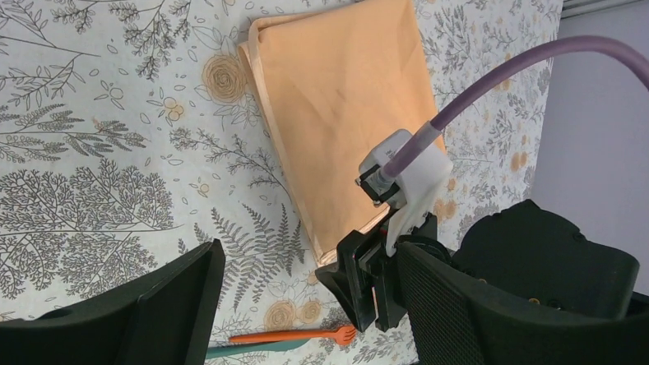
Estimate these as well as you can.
**Q: lateral offset of the peach-orange cloth napkin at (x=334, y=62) from the end effector's fingertips. Tell me briefly.**
Estimate: 0.9 inches right.

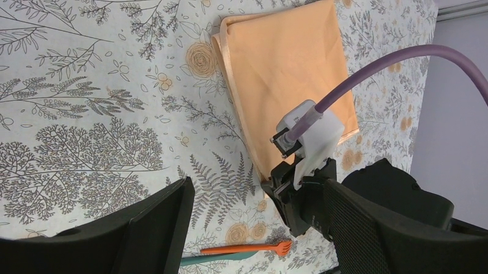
**Q: lateral offset of the orange fork from the end effector's fingertips. Tell me briefly.**
Estimate: 1.4 inches right.

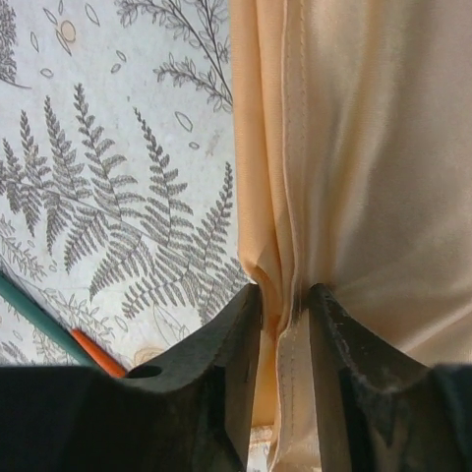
**Q: lateral offset of the peach-orange cloth napkin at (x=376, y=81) from the end effector's fingertips. Tell me briefly.**
Estimate: 1.0 inches right.

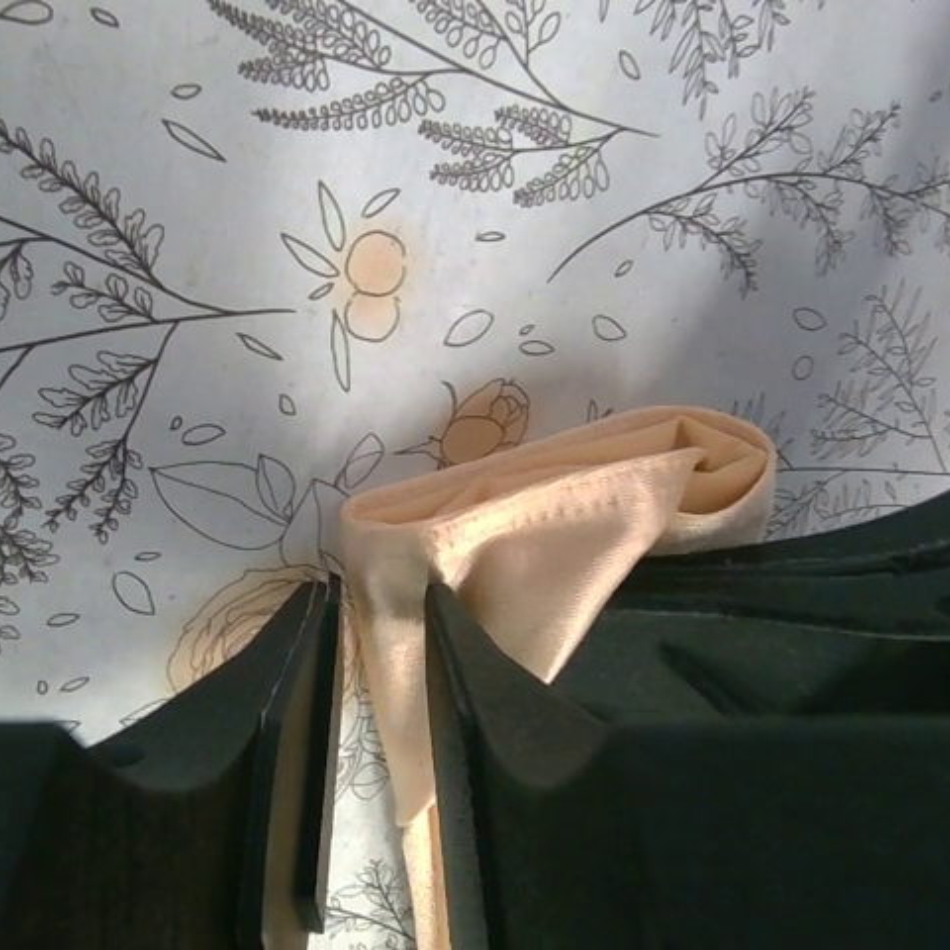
**Q: lateral offset of the peach-orange cloth napkin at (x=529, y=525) from the end effector's fingertips. Tell me briefly.**
Estimate: 1.0 inches right.

